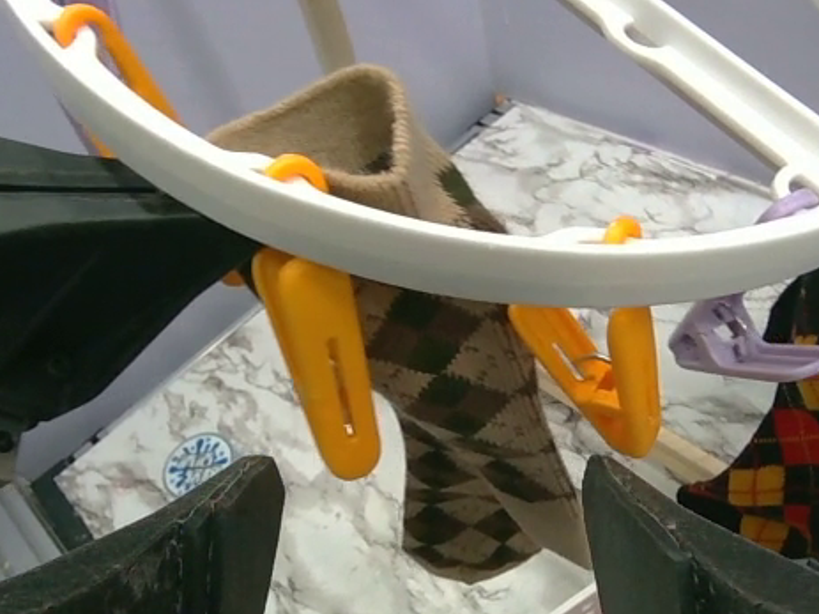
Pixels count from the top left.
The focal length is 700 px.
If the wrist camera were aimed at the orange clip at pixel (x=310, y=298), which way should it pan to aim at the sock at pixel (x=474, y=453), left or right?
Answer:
right
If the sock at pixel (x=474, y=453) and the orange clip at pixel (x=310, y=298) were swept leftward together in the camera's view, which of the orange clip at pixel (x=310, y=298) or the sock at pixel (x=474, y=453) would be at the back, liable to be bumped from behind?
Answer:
the sock
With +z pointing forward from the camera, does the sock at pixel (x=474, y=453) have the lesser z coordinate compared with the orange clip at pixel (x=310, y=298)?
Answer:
no
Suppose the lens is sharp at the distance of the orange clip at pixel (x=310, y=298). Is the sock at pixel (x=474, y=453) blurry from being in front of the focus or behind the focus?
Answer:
behind the focus
